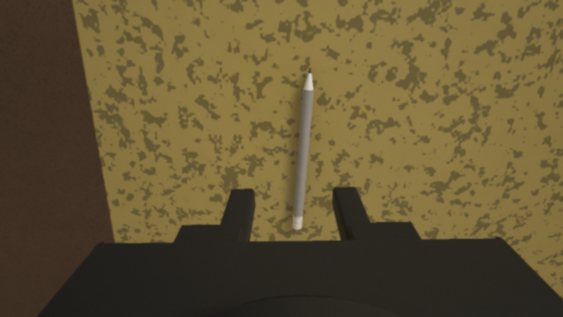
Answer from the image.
> Which lies at the greater depth: the spot at (10,48) or the pen seen at (303,151)?
the spot at (10,48)
> Of the spot at (0,144) and the spot at (240,89), which lies nearer to the camera?
the spot at (240,89)
> Can you tell if the spot at (96,114) is closer to the camera than the spot at (39,204)? Return a boolean.
true
> What's the distance to the spot at (416,189) from the camera position? No need to be exact.
approx. 24 cm
> How long would a straight line from the spot at (240,89) to the pen seen at (303,151) be? No need to be exact.
approx. 6 cm
> Judge whether the spot at (477,218) lies more than 11 cm away from the camera. Return a boolean.
true
